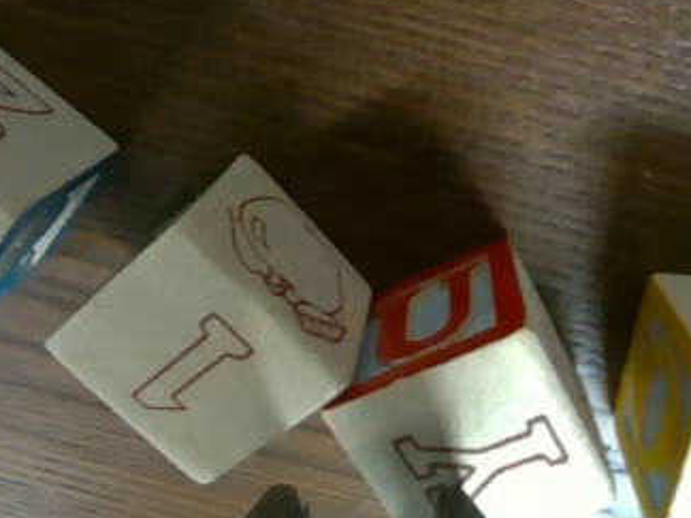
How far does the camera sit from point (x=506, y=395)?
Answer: 8.5 centimeters
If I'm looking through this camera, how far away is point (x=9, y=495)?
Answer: 14.6 centimeters
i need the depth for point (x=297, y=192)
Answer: 11.0 centimeters
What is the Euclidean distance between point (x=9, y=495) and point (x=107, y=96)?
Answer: 9.1 centimeters
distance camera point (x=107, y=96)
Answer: 10.7 centimeters
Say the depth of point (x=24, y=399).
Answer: 13.5 centimeters
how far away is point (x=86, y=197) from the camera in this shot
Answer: 11.4 centimeters
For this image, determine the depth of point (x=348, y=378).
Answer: 8.9 centimeters
